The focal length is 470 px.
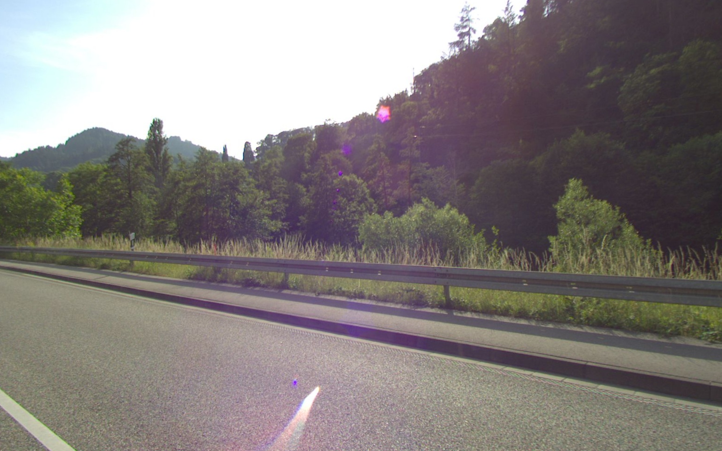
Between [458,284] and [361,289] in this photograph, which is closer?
[458,284]

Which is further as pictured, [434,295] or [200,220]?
[200,220]

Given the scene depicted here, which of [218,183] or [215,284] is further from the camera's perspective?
[218,183]

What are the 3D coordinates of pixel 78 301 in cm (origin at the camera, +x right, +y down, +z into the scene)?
(-627, 165, 984)

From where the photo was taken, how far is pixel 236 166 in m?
43.3

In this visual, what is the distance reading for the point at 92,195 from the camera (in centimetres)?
5229

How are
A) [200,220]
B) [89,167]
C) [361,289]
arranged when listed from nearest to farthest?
[361,289] < [200,220] < [89,167]

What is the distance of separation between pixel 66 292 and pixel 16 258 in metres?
16.3

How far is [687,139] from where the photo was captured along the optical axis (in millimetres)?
57689

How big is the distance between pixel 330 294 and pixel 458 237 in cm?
1705

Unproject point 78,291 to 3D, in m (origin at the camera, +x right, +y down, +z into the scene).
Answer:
(-7.38, 1.69, 11.60)

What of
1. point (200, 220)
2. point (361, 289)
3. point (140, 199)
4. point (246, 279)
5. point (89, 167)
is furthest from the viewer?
point (89, 167)

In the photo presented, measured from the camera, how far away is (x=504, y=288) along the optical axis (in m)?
8.03

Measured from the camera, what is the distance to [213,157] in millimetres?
40856

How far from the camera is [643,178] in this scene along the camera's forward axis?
5864cm

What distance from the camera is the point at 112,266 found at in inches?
631

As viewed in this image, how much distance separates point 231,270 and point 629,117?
79148mm

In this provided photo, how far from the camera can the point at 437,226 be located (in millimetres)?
25588

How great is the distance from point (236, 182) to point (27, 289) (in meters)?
31.2

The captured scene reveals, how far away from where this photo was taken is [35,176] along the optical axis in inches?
1127

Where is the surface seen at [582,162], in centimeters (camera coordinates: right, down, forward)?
(2734, -762, 6034)

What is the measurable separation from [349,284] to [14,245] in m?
28.8

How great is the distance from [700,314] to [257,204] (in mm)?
36233
